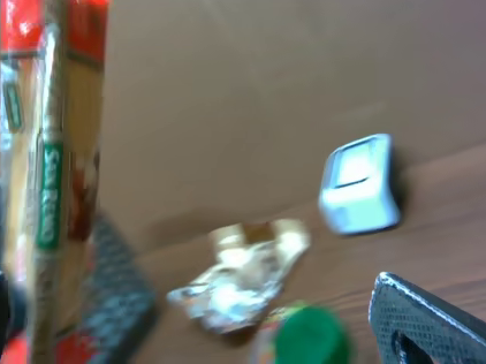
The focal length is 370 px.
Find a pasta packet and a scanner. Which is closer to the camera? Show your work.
Pasta packet: at (48, 146), depth ~ 22.6 cm
Scanner: at (359, 184), depth ~ 50.3 cm
Comparison: 22.6 < 50.3
Closer: pasta packet
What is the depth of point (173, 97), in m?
0.79
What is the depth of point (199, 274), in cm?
74.9
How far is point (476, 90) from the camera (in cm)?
50.5
